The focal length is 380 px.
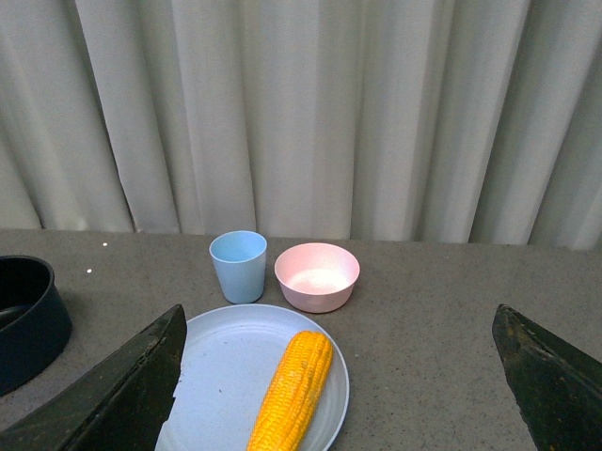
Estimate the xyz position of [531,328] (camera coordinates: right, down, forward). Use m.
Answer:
(0.054, 0.023, 0.086)

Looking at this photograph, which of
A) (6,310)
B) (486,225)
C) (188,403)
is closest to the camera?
(188,403)

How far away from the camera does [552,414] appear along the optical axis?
0.259 ft

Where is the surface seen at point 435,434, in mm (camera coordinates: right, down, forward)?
(131, 202, 366)

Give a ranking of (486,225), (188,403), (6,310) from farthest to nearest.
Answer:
(486,225), (6,310), (188,403)

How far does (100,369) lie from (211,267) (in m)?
0.545

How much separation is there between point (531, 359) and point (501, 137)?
0.614 m

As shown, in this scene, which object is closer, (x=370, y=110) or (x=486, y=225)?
(x=370, y=110)

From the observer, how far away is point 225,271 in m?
0.493

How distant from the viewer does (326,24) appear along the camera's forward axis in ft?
1.622

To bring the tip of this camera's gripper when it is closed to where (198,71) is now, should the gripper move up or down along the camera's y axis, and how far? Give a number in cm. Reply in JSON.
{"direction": "up", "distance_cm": 24.7}

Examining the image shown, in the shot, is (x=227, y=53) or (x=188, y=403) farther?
(x=227, y=53)

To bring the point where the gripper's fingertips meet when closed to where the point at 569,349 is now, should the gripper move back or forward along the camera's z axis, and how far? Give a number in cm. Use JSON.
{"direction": "back", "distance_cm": 2.2}

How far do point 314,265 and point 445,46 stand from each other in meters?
0.375

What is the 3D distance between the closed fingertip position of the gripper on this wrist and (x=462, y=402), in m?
0.374

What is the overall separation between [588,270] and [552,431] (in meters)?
0.658

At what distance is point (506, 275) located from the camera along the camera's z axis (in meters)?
0.585

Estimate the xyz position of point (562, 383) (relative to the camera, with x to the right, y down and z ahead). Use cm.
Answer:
(5.3, 3.1, 7.6)

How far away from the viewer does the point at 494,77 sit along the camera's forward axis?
20.76 inches

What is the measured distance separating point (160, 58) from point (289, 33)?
0.662ft

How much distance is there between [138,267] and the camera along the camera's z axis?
1.995 feet

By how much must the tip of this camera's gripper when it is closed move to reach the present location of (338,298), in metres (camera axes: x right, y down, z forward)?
(0.040, 0.068, 0.394)

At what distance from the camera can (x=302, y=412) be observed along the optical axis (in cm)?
34.3

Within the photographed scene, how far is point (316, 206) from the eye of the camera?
0.646 m

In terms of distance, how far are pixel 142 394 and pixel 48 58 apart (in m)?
0.628

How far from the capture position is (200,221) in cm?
69.0

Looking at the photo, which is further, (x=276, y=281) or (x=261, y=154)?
(x=261, y=154)
